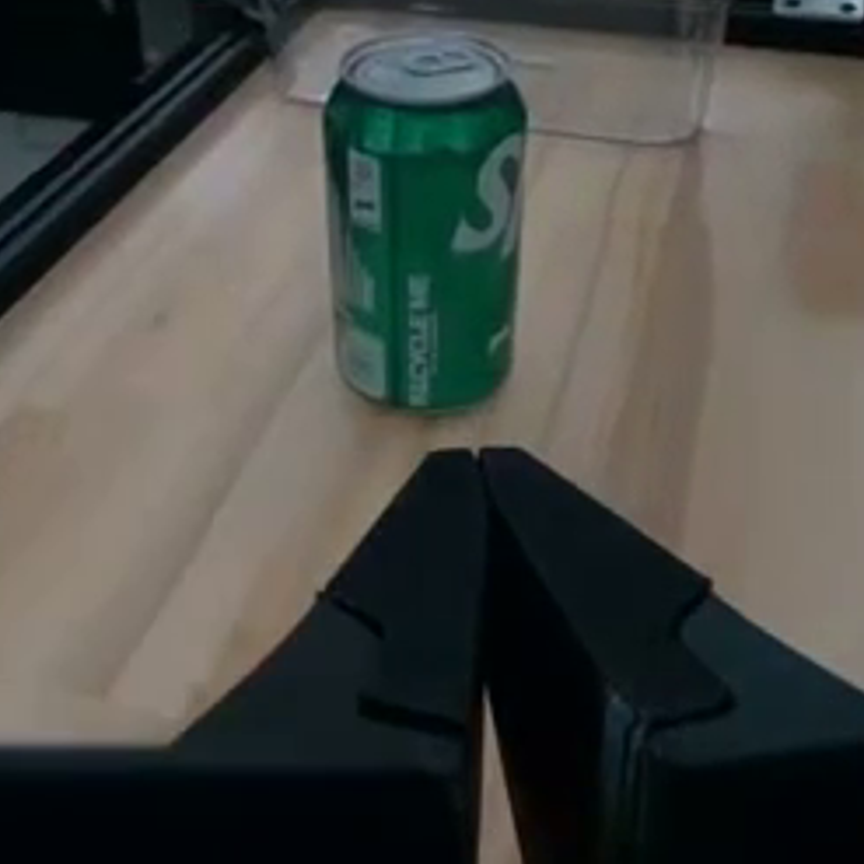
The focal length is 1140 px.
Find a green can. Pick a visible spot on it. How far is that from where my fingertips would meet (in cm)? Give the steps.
Where the fingertips would meet: pixel (466, 507), depth: about 11.0 cm
Green can: pixel (428, 106), depth: about 33.6 cm
Forward = object depth - fingertip depth = 33.6 - 11.0 = 22.6 cm
Right of the fingertips: about 1.0 cm
Down from the fingertips: about -7.9 cm
Distance = sqrt(forward^2 + right^2 + down^2) = sqrt(22.6^2 + 1.0^2 + (-7.9)^2) = 24.0 cm
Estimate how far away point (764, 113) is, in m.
0.599
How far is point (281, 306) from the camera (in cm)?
46.4
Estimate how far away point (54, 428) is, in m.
0.405
